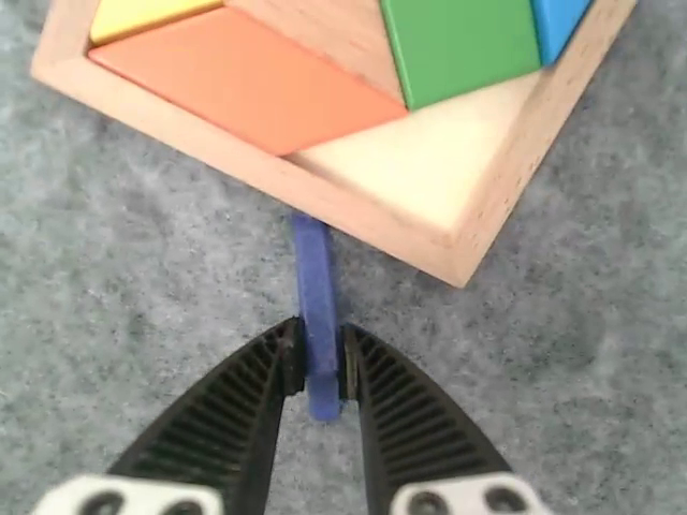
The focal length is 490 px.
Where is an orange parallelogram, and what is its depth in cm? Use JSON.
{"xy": [240, 82], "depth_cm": 12.2}
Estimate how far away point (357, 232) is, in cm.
13.4
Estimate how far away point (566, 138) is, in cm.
13.6
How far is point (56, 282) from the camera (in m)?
0.134
